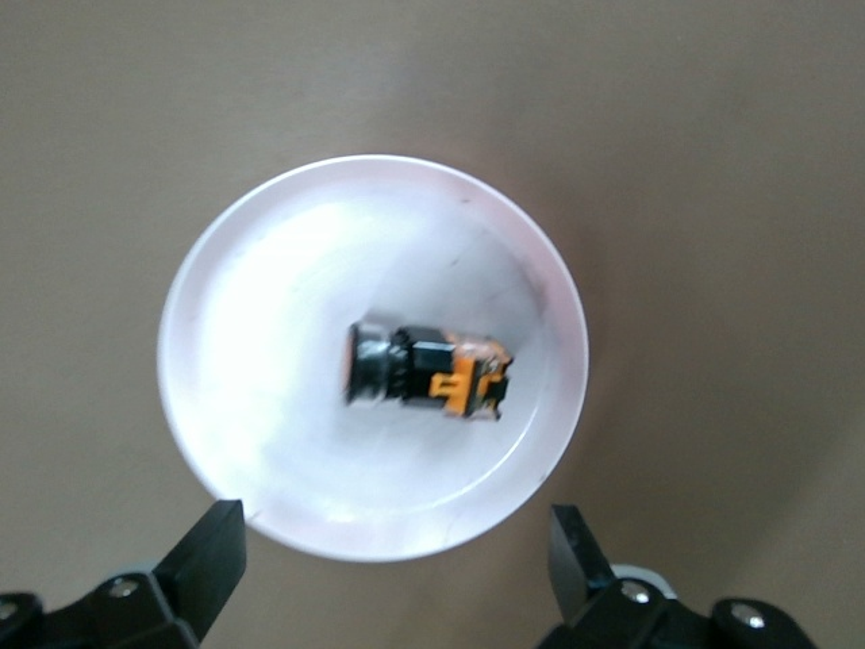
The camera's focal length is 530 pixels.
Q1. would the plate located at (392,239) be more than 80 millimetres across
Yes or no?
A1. Yes

